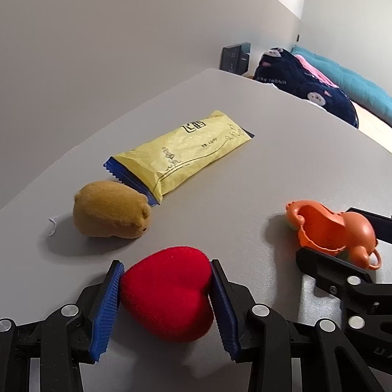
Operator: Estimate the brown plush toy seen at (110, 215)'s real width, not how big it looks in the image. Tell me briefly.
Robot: Around 0.031 meters, I'd say.
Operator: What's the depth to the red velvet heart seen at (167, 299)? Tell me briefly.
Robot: About 0.097 meters from the camera.
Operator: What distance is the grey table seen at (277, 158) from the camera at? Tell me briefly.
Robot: Around 0.200 meters.
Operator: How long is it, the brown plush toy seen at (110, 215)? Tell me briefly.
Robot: Best guess, 0.044 meters.
